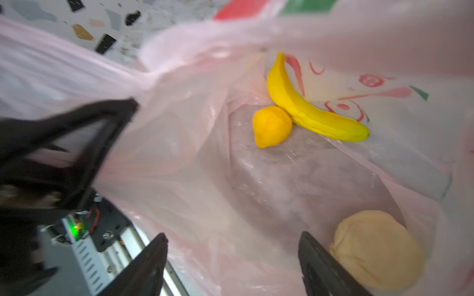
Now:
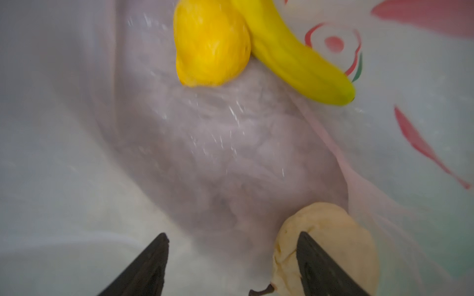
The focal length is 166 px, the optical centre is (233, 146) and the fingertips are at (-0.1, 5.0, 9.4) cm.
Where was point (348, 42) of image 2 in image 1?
[350, 105]
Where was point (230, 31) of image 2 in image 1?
[278, 120]
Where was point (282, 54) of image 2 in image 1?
[310, 120]
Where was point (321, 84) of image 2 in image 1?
[341, 131]
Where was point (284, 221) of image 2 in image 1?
[339, 223]
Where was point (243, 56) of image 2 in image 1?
[287, 127]
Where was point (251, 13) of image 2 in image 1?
[289, 106]
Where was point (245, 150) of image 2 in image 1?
[302, 177]
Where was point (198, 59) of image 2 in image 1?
[265, 135]
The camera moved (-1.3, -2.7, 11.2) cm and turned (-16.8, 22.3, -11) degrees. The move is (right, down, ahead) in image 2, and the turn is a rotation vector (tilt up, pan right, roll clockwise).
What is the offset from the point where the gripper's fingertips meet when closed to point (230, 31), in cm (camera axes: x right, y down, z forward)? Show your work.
Same point in image 1: (278, 120)
Lens distortion: small, but non-square pixels can throw off triangulation
Estimated depth ≈ 10.2 cm
Right of the camera ≈ -0.2 cm
Down from the camera ≈ -6.6 cm
Offset = (right, down, depth) - fingertips = (-0.2, -6.6, 10.2) - (-0.1, 5.0, 9.4) = (-0.1, -11.6, 0.8) cm
If I closed now, would that point be between the fingertips? no
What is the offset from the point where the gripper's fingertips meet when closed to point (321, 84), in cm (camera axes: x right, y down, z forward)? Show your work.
Same point in image 1: (341, 131)
Lens distortion: small
Without the rotation = (341, 131) rotated by (16.8, -22.3, 11) degrees = (273, 99)
Shift in x = 273 - 321 = -48 px
Pixels from centre = 273 - 233 = 40 px
Depth = (focal length * move right - pixels from centre * move ahead) / shift = (166 * (-1.3) - 40 * 11.2) / (-48) = (-215.8 - 448) / (-48) = -663.8 / (-48) = 13.8 cm
Right of the camera ≈ 7.4 cm
Down from the camera ≈ -4.9 cm
Offset = (right, down, depth) - fingertips = (7.4, -4.9, 13.8) - (-0.1, 5.0, 9.4) = (7.5, -9.9, 4.4) cm
If I closed now, would that point be between the fingertips? no
